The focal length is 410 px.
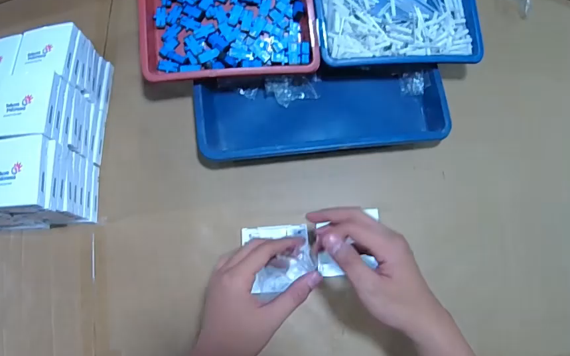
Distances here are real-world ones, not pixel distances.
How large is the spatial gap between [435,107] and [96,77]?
503mm

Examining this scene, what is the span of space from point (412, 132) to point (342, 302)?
10.00 inches

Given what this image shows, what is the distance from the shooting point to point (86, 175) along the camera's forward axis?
0.533 meters

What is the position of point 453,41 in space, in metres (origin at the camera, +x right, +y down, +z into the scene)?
(0.246, -0.197, 0.532)

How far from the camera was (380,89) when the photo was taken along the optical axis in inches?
23.49

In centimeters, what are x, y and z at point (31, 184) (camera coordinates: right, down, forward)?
(-28.5, 0.3, 40.0)

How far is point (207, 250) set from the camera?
21.44 inches

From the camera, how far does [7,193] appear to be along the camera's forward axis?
0.394 metres

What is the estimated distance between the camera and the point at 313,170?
0.567m

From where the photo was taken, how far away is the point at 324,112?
1.885 feet

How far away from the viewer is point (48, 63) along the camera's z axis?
0.453m

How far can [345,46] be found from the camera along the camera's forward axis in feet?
1.751

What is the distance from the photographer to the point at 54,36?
0.470 m

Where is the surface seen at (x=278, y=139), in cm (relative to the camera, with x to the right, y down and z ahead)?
(-0.9, -5.1, 54.7)
